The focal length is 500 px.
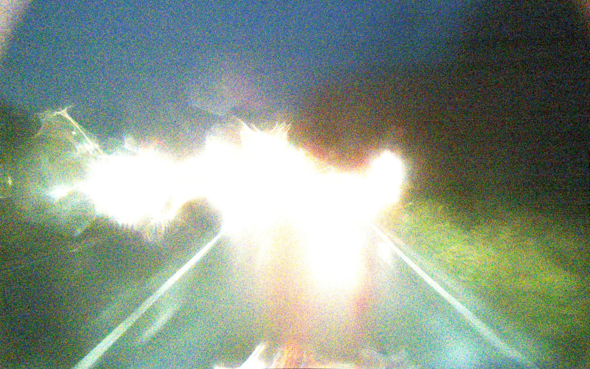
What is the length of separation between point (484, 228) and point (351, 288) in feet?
17.4

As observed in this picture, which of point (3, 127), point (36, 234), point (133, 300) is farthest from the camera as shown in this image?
point (3, 127)

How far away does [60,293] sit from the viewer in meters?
7.05

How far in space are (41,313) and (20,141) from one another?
114ft

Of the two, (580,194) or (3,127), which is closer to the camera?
(580,194)

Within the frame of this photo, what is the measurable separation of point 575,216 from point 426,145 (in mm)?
22003

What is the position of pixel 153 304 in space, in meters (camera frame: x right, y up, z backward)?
(-1.87, -1.50, -6.34)

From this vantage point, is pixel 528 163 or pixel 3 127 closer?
pixel 528 163

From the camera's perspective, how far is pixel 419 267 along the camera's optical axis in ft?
30.5

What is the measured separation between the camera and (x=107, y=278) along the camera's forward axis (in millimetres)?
8398

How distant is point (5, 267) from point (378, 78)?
26.5 meters

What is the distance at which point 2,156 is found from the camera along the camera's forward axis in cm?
3557

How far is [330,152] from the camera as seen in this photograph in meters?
16.4

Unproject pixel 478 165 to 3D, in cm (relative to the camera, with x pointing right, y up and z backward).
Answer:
(864, 71, -2393)

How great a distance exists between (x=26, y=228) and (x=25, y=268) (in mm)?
5660

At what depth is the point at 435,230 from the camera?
14.3 metres

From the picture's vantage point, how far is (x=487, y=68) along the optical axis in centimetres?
2649

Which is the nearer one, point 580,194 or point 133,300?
point 133,300

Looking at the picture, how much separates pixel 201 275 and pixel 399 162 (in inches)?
1016

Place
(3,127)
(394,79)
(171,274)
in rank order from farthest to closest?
1. (3,127)
2. (394,79)
3. (171,274)

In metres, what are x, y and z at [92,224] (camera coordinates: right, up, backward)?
(-7.48, -1.47, -17.89)

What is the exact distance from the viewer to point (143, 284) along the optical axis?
24.8 feet

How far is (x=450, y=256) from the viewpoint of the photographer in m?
10.3
